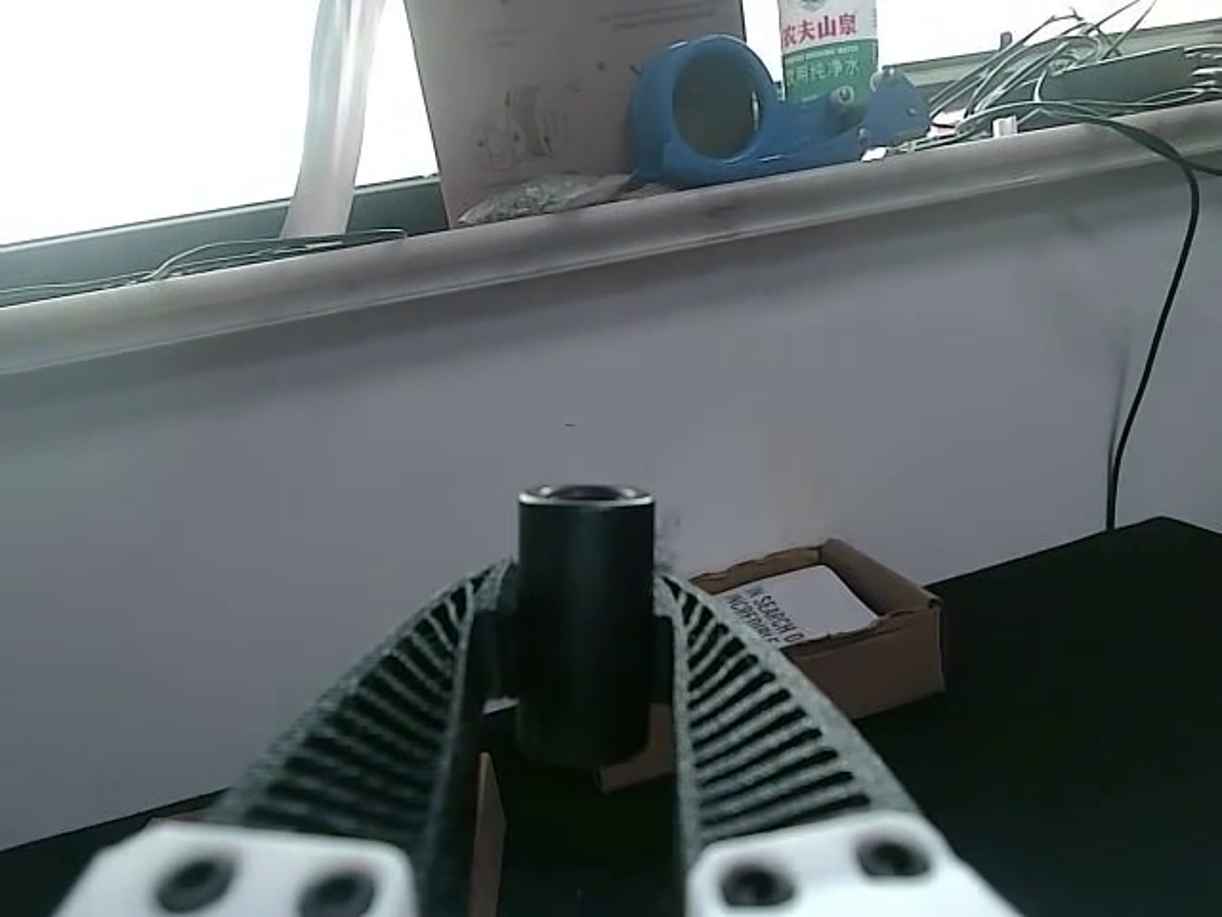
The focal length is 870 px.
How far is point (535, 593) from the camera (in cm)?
12.6
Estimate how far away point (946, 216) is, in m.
0.52
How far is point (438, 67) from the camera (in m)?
0.46
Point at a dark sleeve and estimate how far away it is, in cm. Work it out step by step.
Location: (585, 547)
Edge pixels: (570, 767), (592, 487)
Span in pixels = sqrt((592 - 570)^2 + (767 - 487)^2) = 281 px
Actual span ≈ 4.1 cm
Distance from the camera = focal length * actual span / span in pixels = 870 * 4.1 / 281 = 12.7 cm
